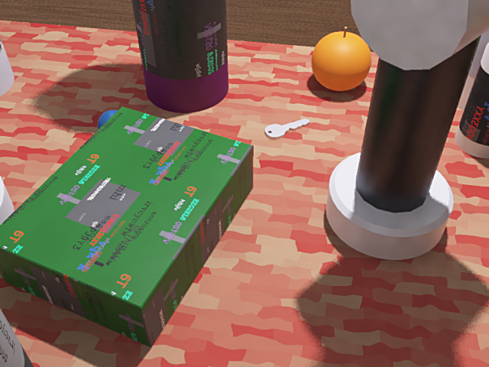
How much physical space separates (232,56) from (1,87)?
25.3 cm

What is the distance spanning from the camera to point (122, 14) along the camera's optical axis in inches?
94.20

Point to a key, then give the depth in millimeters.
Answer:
(281,130), 523 millimeters

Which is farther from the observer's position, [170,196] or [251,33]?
[251,33]

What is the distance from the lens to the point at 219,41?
516mm

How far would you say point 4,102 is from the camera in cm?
56.3

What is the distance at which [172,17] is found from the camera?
0.475 meters

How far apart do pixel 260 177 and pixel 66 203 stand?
169 mm

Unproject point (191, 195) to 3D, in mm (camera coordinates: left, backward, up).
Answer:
(39, -398, -9)

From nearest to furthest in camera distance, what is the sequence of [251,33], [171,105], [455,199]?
[455,199] < [171,105] < [251,33]

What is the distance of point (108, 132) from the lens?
450 mm

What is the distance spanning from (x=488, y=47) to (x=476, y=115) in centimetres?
6.1

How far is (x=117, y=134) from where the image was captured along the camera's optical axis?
0.448 meters

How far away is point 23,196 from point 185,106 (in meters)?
0.175

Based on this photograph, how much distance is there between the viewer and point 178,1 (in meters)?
0.465

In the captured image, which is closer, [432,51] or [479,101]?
[432,51]

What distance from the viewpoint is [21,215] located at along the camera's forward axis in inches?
15.12

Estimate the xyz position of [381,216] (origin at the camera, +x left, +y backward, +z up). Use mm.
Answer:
(-101, -401, -25)
